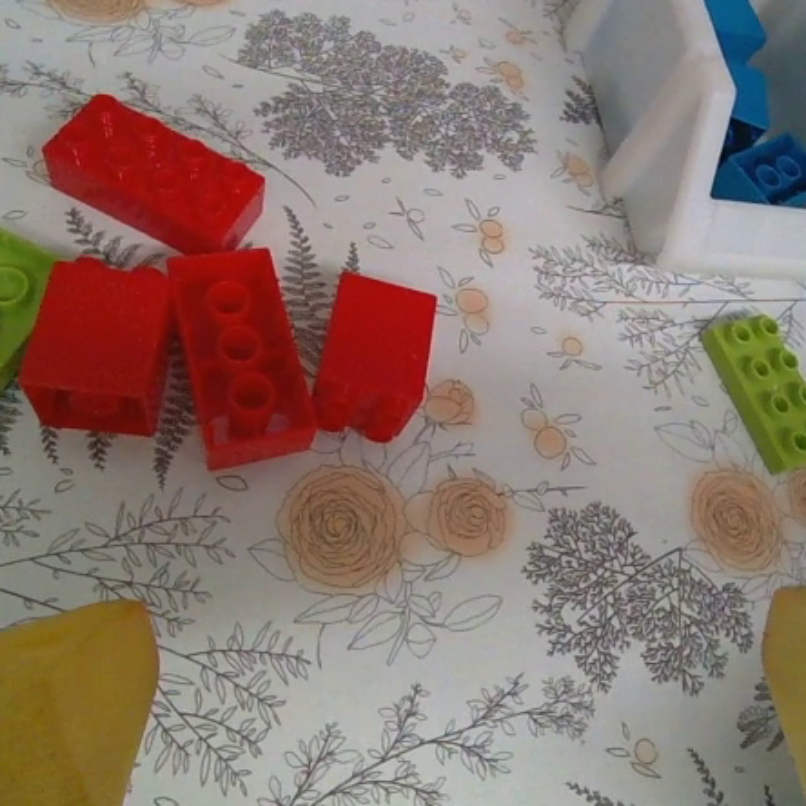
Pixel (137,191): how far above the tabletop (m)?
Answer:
0.02m
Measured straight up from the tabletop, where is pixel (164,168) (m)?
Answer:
0.02m
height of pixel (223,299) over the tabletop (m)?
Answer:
0.02m
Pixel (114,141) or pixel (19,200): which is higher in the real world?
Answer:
pixel (114,141)
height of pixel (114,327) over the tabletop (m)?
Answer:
0.03m
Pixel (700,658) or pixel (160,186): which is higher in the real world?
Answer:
pixel (160,186)
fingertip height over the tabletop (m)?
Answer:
0.12m
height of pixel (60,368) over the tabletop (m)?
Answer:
0.03m
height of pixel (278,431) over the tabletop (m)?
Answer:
0.02m
